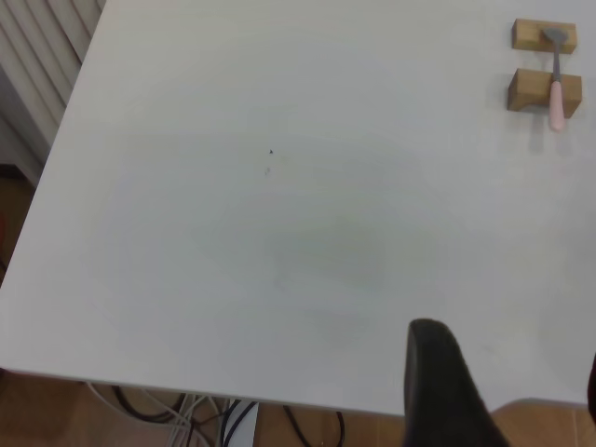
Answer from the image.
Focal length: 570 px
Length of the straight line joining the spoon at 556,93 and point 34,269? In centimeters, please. 50.0
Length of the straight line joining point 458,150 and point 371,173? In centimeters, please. 8.8
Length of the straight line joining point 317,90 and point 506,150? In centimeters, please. 19.5
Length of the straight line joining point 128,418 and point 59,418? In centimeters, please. 17.9
